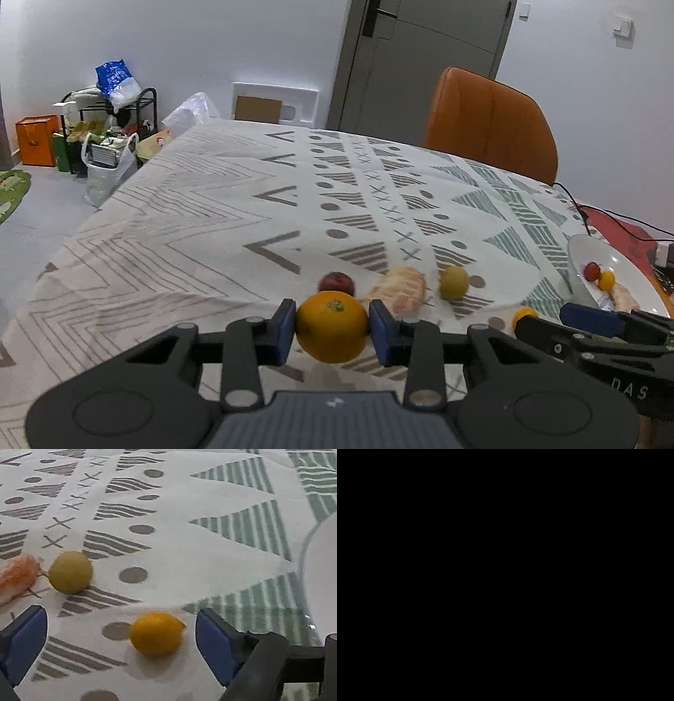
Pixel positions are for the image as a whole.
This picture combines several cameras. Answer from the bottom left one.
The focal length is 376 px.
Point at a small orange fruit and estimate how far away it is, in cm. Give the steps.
Position in the image: (156, 632)
Edges: (142, 655), (169, 613)
Apparent size = √((169 - 142)² + (655 - 613)²) = 50 px
Real size ≈ 2.6 cm
Depth = focal length × real size / apparent size = 376 × 2.6 / 50 = 19.6 cm
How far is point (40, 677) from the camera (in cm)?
18.2
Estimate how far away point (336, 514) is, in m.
0.207
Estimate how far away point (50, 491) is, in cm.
35.2
